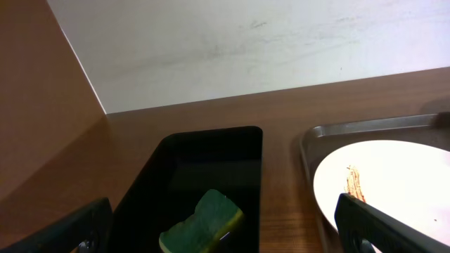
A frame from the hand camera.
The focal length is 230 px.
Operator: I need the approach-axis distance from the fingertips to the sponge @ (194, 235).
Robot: 0.10 m
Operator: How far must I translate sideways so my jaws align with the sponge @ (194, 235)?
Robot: Left 0.03 m
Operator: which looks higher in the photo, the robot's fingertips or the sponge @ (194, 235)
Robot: The robot's fingertips
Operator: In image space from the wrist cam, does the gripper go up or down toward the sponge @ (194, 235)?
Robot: Down
